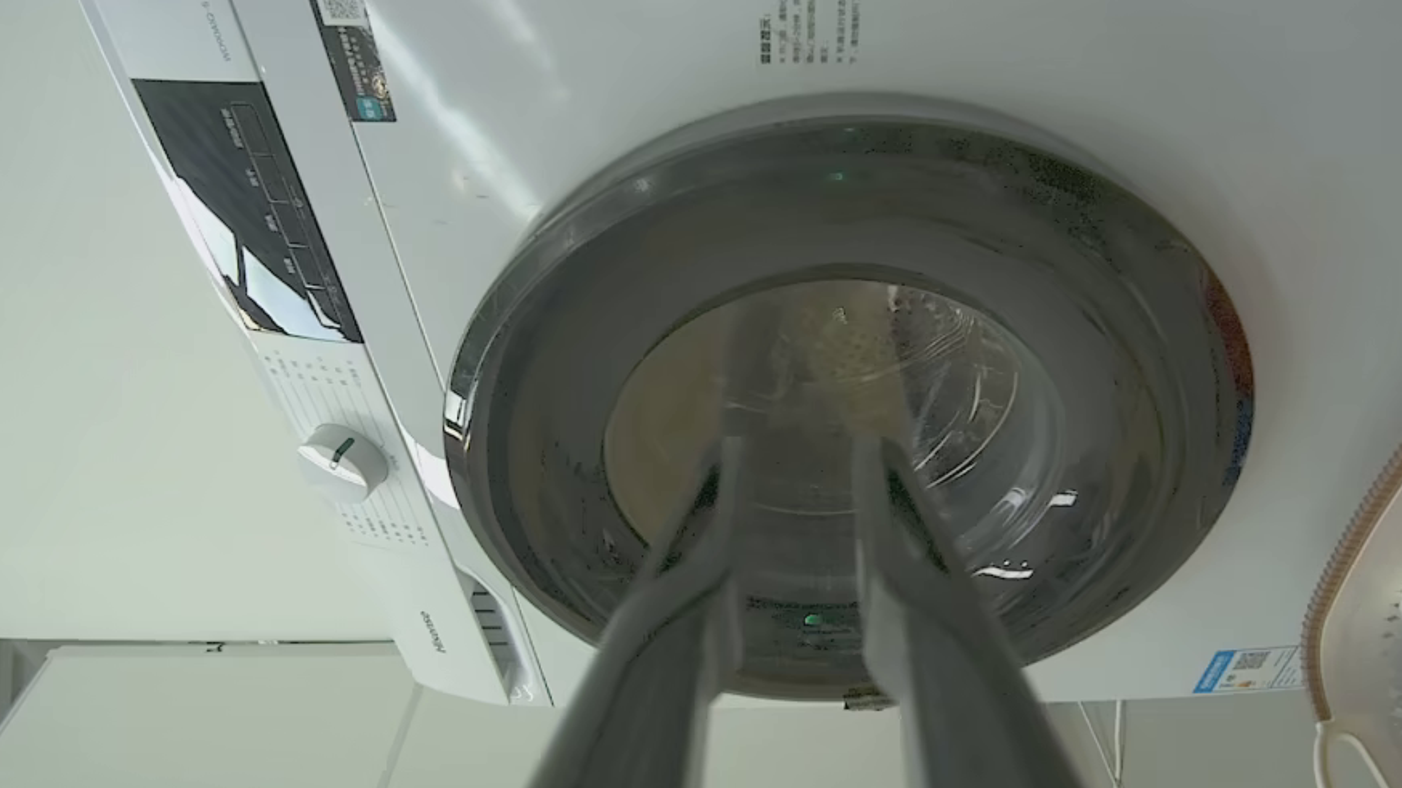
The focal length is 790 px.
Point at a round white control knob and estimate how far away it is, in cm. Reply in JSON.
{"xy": [344, 466], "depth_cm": 52.9}
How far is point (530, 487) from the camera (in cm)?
50.4
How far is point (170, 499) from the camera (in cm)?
133.0
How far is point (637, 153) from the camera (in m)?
0.396
